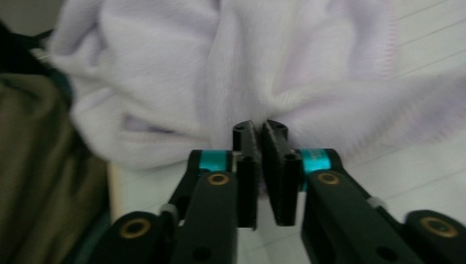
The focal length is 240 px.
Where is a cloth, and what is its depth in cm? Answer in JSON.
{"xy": [184, 67], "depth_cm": 14.5}
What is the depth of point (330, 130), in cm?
10.5
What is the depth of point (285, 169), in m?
0.076
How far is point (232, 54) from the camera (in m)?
0.127
